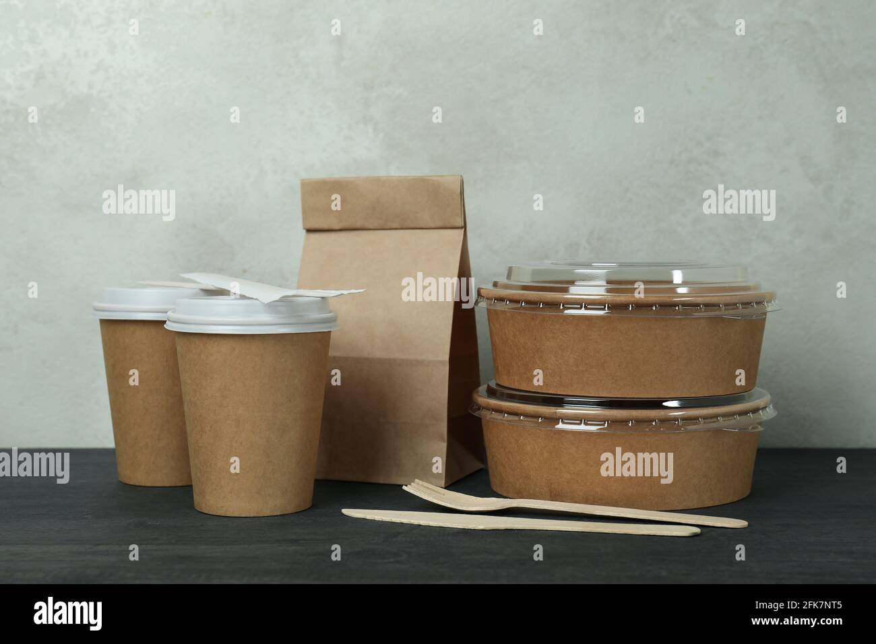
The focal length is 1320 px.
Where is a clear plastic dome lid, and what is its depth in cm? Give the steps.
Location: (631, 286)
Edges: (482, 286), (773, 294)
Size in pixels = sqrt((773 - 482)^2 + (294 - 286)^2) = 291 px
Real size ≈ 14.3 cm
Depth = focal length * real size / size in pixels = 1320 * 14.3 / 291 = 64.9 cm
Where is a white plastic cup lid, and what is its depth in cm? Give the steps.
Location: (253, 316)
Edges: (168, 316), (336, 314)
Size in pixels = sqrt((336 - 168)^2 + (316 - 314)^2) = 168 px
Real size ≈ 7.9 cm
Depth = focal length * real size / size in pixels = 1320 * 7.9 / 168 = 62.1 cm
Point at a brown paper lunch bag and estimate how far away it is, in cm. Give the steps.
Location: (393, 331)
Edges: (377, 178), (408, 481)
Size in pixels = sqrt((408 - 377)^2 + (481 - 178)^2) = 305 px
Real size ≈ 16.3 cm
Depth = focal length * real size / size in pixels = 1320 * 16.3 / 305 = 70.5 cm
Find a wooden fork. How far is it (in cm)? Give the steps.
Location: (557, 506)
Edges: (402, 487), (746, 524)
Size in pixels = sqrt((746 - 402)^2 + (524 - 487)^2) = 346 px
Real size ≈ 16.7 cm
Depth = focal length * real size / size in pixels = 1320 * 16.7 / 346 = 63.7 cm
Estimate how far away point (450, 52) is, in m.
0.808
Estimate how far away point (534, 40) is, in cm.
80.5
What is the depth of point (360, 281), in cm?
71.7
